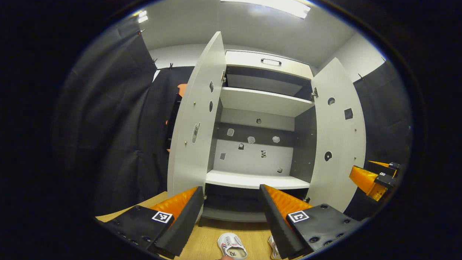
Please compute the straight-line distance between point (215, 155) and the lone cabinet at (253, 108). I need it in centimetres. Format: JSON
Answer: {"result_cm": 39.2}
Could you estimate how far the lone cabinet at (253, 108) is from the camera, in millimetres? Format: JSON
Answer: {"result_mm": 684}
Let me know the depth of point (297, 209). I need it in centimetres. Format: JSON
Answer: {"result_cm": 7.0}
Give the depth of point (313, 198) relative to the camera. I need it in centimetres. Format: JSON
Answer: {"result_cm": 31.3}
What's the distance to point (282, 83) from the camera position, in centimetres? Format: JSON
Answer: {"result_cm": 59.2}
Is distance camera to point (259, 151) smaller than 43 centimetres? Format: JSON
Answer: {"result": false}
